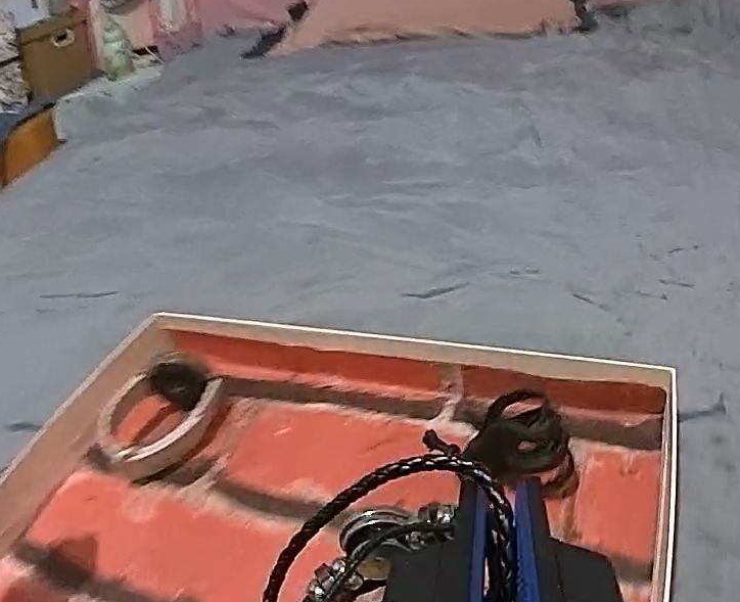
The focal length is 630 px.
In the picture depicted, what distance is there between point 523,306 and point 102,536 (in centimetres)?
29.6

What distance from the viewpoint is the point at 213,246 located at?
56.4cm

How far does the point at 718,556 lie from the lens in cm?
23.0

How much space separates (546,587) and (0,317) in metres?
0.592

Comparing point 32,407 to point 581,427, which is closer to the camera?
point 581,427

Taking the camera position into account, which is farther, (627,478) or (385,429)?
(385,429)

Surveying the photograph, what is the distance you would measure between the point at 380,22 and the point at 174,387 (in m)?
1.252

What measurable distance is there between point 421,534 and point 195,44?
66.73 inches

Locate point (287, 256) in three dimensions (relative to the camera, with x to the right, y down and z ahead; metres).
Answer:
(-0.069, -0.037, 0.523)

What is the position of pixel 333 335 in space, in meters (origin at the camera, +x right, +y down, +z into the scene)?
(-0.021, 0.020, 0.368)

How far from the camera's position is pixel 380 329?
415 millimetres

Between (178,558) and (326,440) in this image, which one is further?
(326,440)

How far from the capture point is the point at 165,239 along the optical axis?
601 millimetres

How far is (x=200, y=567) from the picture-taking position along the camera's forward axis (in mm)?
277

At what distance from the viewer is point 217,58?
1.375 metres

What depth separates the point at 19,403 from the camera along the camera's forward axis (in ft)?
1.364

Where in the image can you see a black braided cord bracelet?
[350,543]

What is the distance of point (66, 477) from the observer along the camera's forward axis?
0.343 m
